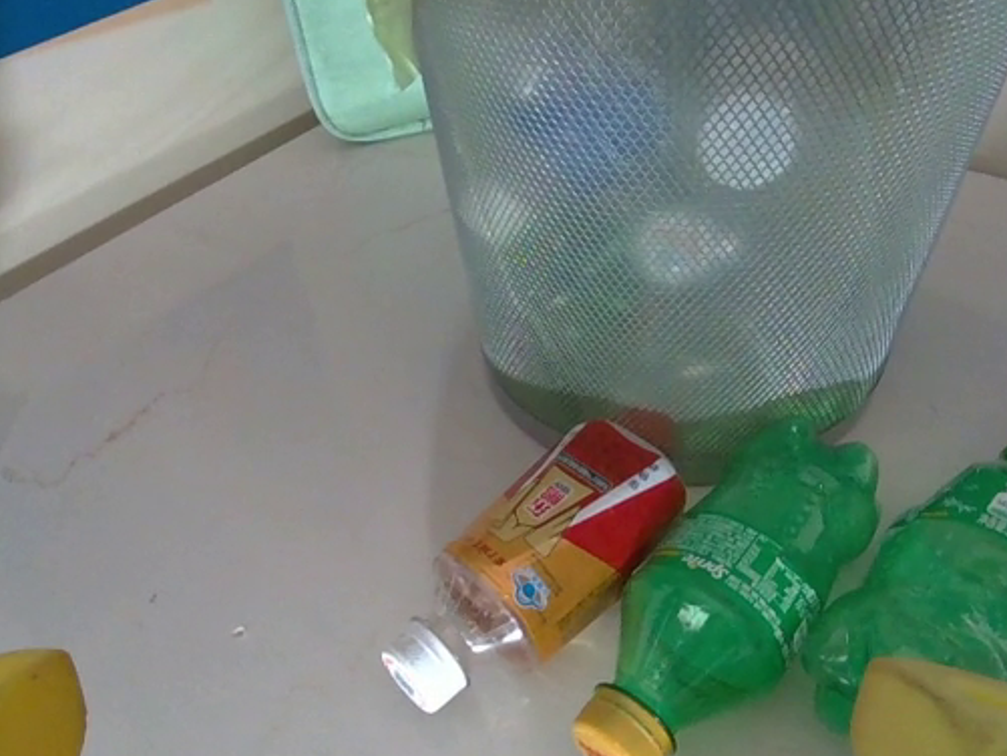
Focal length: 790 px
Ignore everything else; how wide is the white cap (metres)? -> 0.029 meters
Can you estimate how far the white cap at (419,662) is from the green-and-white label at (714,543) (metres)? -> 0.113 meters
